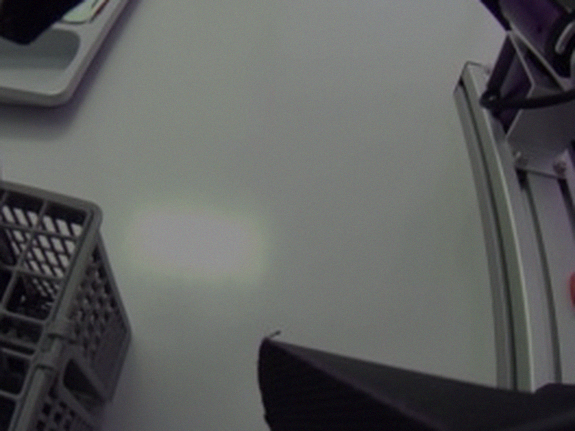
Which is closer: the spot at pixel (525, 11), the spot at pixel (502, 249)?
the spot at pixel (525, 11)
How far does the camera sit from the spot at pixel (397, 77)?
17.2 in
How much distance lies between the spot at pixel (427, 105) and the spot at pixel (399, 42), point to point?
3.6 in
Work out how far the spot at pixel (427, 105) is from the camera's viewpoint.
16.5 in
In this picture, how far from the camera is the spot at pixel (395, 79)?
17.1 in
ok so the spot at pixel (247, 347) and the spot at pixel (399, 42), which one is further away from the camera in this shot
the spot at pixel (399, 42)
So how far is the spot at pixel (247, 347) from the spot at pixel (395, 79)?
11.1 in
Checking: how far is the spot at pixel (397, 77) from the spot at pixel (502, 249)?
7.5 in
